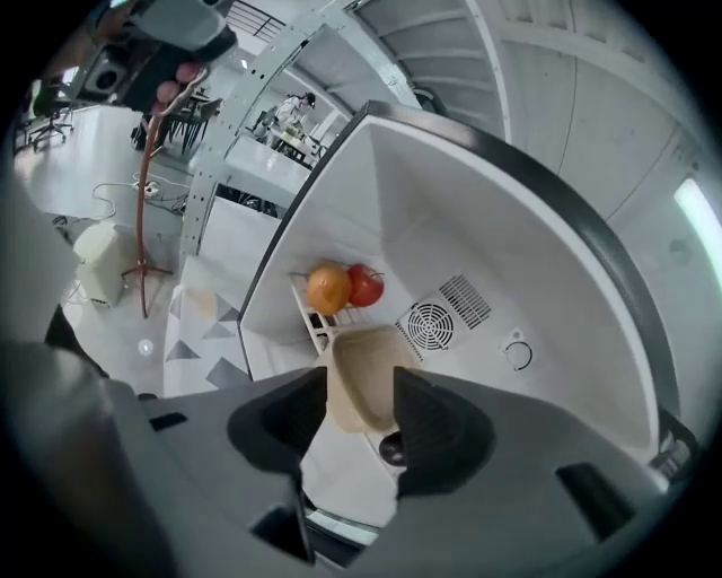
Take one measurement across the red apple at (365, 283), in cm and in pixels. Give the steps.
Physical size ≈ 7.4 cm
Opposite edges: (365, 265), (367, 306)
Size in pixels = √((367 - 365)² + (306 - 265)²) = 41 px
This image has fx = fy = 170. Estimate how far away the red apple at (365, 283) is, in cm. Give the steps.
Distance from the camera = focal length · physical size / size in pixels = 170 · 7.4 / 41 = 30.7 cm
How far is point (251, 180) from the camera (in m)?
0.324
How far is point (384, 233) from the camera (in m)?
0.303
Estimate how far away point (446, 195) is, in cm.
16.0
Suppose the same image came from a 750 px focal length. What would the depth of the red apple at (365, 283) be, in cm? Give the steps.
Distance from the camera = focal length · physical size / size in pixels = 750 · 7.4 / 41 = 135.4 cm
